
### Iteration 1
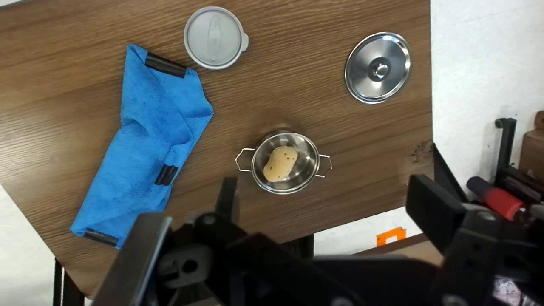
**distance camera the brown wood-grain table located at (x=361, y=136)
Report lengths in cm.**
48.7 centimeters

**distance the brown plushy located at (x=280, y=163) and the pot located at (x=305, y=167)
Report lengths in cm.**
4.8 centimeters


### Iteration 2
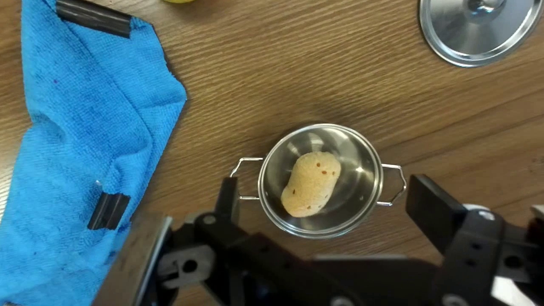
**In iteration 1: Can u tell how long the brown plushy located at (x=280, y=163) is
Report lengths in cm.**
6.3 centimeters

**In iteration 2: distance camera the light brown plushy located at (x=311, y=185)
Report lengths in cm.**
25.8 centimeters

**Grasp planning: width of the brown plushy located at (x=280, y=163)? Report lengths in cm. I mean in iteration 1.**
3.8 centimeters

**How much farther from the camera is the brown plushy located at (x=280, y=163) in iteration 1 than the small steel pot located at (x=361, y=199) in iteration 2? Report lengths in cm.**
18.9 centimeters

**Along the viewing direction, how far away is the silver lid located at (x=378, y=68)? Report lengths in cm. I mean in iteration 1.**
44.3 centimeters

